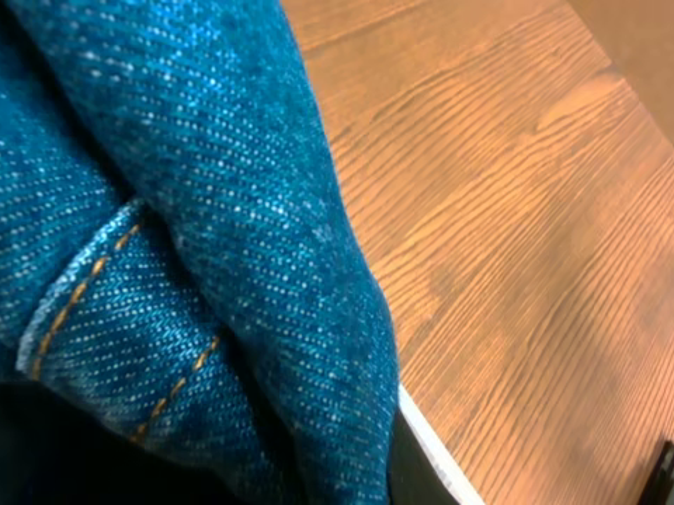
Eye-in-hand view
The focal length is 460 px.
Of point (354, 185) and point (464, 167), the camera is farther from point (464, 167).
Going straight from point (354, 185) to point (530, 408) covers 28.3 cm.
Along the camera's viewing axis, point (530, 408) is 45.7 cm out.
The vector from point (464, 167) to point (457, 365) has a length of 21.9 cm.
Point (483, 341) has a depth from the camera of 45.6 cm.
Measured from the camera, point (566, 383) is 48.7 cm away.
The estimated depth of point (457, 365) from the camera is 43.3 cm.
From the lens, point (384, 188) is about 45.6 cm away.
